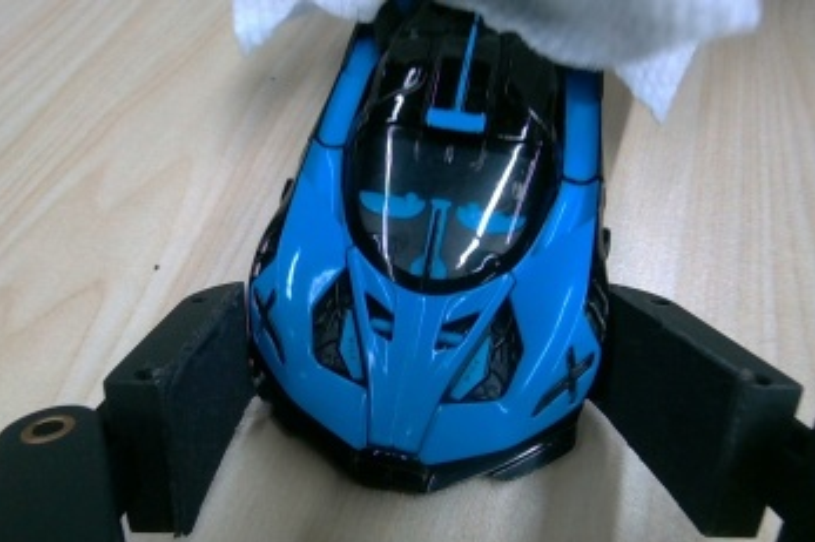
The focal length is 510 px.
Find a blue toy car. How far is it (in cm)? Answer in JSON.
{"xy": [428, 282], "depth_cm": 8.7}
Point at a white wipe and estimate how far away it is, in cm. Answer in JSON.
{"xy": [632, 38], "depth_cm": 10.9}
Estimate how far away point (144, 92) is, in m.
0.16
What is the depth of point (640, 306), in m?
0.08
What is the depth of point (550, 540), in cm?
9.6
